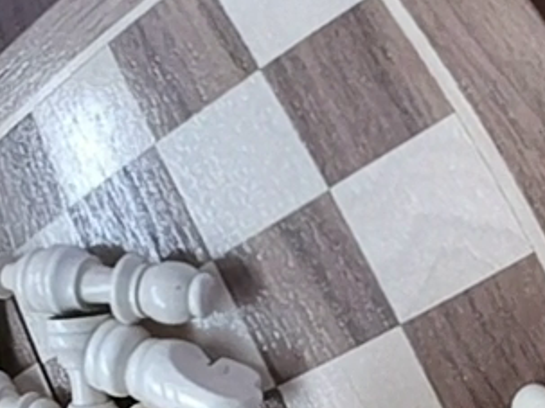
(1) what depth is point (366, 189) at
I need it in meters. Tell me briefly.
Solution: Point (366, 189) has a depth from the camera of 0.121 m.
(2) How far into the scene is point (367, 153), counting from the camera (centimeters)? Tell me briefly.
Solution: Measured from the camera, point (367, 153) is 12.1 cm away.
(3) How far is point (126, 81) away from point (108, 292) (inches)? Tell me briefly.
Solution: Point (126, 81) and point (108, 292) sit about 2.0 in from each other.
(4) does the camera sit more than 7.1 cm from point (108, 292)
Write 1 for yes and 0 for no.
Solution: 1
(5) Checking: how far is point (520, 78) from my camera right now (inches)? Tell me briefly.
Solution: The distance between the lens and point (520, 78) is 4.4 in.
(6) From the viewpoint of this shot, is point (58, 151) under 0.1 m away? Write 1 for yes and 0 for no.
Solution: 0
